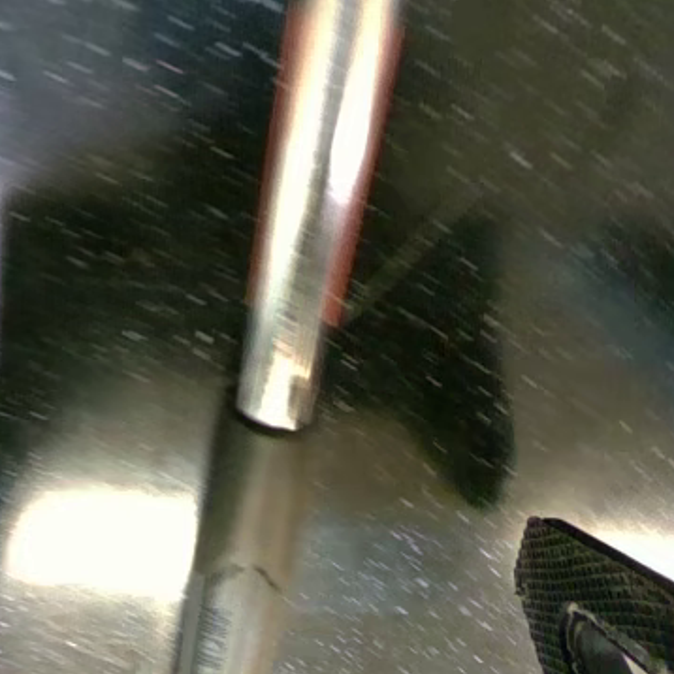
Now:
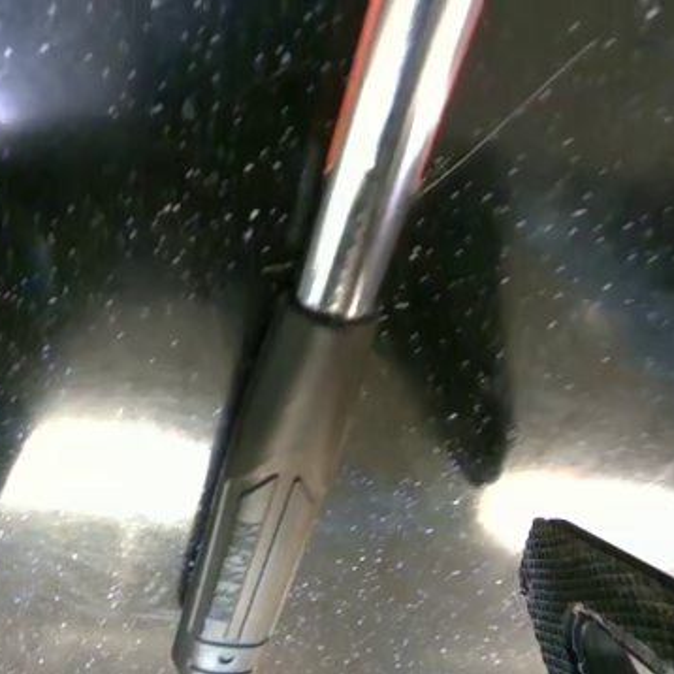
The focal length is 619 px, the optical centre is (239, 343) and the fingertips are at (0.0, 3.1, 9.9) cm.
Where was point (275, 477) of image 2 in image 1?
[240, 569]
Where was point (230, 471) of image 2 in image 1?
[202, 563]
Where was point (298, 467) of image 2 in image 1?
[258, 559]
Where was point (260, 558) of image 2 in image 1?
[236, 643]
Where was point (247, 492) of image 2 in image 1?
[216, 583]
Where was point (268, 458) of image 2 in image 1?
[232, 550]
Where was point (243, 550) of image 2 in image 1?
[219, 637]
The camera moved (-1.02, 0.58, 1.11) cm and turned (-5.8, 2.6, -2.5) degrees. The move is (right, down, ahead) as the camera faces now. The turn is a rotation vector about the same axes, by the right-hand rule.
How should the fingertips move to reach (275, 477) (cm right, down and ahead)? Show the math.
Same point in image 1: (240, 569)
Lens distortion: small
With the camera's turn undone = (240, 569) rotated by (5.8, -2.6, 2.5) degrees = (204, 500)
Disparity in x = 204 - 275 = -71 px
Pixels from centre = 204 - 239 = -35 px
Depth = (focal length × move right - pixels from centre × move ahead) / disparity = (619 × (-1.02) - (-35) × 1.11) / (-71) = (-631.38 - (-38.85)) / (-71) = -592.53 / (-71) = 8.3 cm
Right of the camera = (x - centre x) × depth / focal length = (275 - 239) × 8.3 / 619 = 0.5 cm
Down from the camera = (y - centre y) × depth / focal length = (477 - 343) × 8.3 / 619 = 1.8 cm
Offset = (right, down, depth) - fingertips = (0.5, 1.8, 8.3) - (0.0, 3.1, 9.9) = (0.5, -1.3, -1.6) cm
Between the fingers? no
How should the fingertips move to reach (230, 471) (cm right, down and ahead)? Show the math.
Same point in image 1: (202, 563)
Lens distortion: small
With the camera's turn undone = (202, 563) rotated by (5.8, -2.6, 2.5) degrees = (167, 493)
Disparity in x = 167 - 230 = -63 px
Pixels from centre = 167 - 239 = -72 px
Depth = (focal length × move right - pixels from centre × move ahead) / disparity = (619 × (-1.02) - (-72) × 1.11) / (-63) = (-631.38 - (-79.92)) / (-63) = -551.46 / (-63) = 8.8 cm
Right of the camera = (x - centre x) × depth / focal length = (230 - 239) × 8.8 / 619 = -0.1 cm
Down from the camera = (y - centre y) × depth / focal length = (471 - 343) × 8.8 / 619 = 1.8 cm
Offset = (right, down, depth) - fingertips = (-0.1, 1.8, 8.8) - (0.0, 3.1, 9.9) = (-0.1, -1.3, -1.1) cm
Between the fingers? maybe
